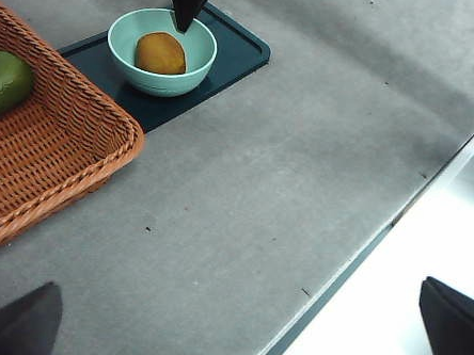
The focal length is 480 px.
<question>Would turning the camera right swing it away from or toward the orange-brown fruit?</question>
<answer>Away from</answer>
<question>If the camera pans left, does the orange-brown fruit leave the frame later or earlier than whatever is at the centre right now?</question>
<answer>Later</answer>
